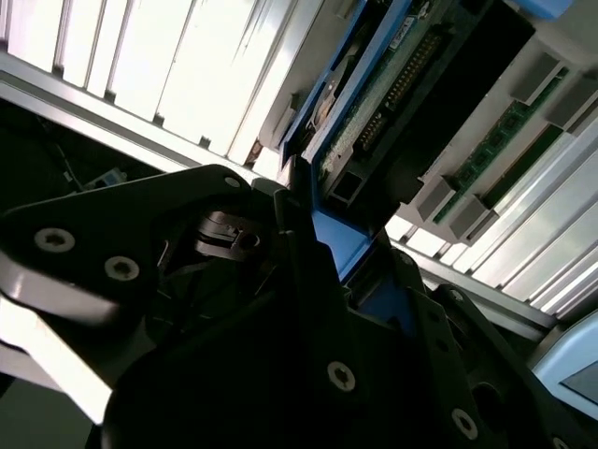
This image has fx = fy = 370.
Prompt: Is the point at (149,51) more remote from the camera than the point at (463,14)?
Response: yep

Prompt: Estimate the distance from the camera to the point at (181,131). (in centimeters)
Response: approx. 30 cm

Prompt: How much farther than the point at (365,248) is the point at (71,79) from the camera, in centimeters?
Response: approx. 15 cm

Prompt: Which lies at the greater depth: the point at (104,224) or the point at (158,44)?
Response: the point at (158,44)

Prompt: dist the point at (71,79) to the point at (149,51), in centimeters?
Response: approx. 7 cm

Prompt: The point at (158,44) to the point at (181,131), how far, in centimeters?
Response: approx. 6 cm

